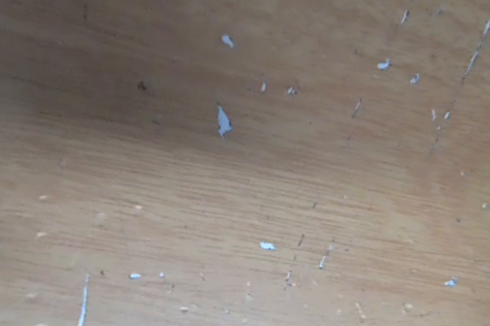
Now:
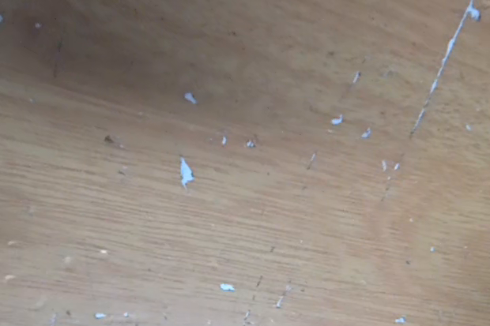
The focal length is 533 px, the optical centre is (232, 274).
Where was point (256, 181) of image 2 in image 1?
[297, 131]
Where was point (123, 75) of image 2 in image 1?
[157, 16]
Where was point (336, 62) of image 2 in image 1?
[382, 0]
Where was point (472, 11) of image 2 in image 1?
out of view
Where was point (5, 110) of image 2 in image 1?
[34, 54]
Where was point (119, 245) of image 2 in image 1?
[154, 201]
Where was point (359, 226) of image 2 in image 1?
[406, 180]
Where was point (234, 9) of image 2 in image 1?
out of view
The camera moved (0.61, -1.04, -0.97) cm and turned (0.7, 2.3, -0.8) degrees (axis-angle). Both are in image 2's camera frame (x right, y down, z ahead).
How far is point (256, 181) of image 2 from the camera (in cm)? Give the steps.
In image 1: (297, 131)
Lens distortion: small, but non-square pixels can throw off triangulation
Estimated depth: about 17.5 cm
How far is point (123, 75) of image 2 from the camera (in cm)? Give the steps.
In image 1: (157, 16)
Lens distortion: small, but non-square pixels can throw off triangulation
Estimated depth: about 15.5 cm
